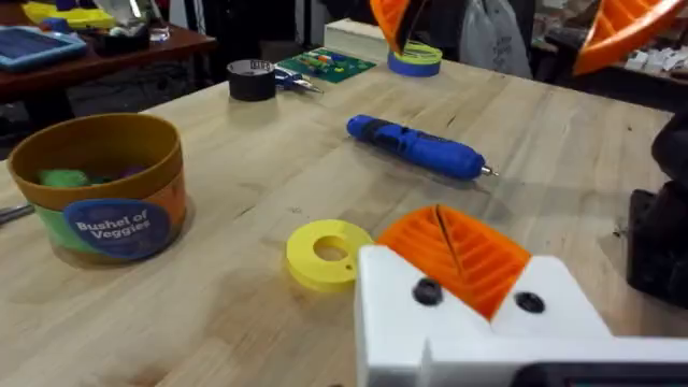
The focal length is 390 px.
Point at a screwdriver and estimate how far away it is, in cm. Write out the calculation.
Location: (418, 145)
Opposite edges: (346, 126), (492, 171)
Size in the image = √((492 − 346)² + (171 − 126)²) = 153 px
Real size ≈ 22.1 cm
Distance from the camera = focal length × real size ÷ size in the image = 390 × 22.1 ÷ 153 = 56.3 cm
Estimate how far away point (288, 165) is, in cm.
54.2
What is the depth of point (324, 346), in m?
0.32
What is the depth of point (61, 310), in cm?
33.5
